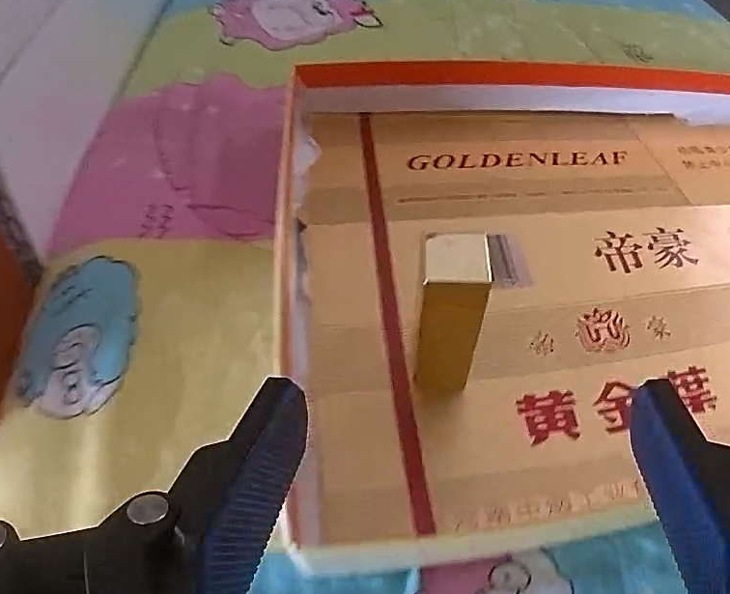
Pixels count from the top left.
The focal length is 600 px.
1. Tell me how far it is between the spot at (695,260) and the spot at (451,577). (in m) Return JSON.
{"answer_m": 0.172}
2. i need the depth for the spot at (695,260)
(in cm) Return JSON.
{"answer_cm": 23.3}
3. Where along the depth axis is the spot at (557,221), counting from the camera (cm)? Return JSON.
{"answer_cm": 24.8}
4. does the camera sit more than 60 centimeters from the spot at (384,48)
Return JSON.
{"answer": false}
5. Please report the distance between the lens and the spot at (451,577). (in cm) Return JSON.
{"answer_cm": 15.9}
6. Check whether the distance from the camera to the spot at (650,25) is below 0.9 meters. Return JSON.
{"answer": true}
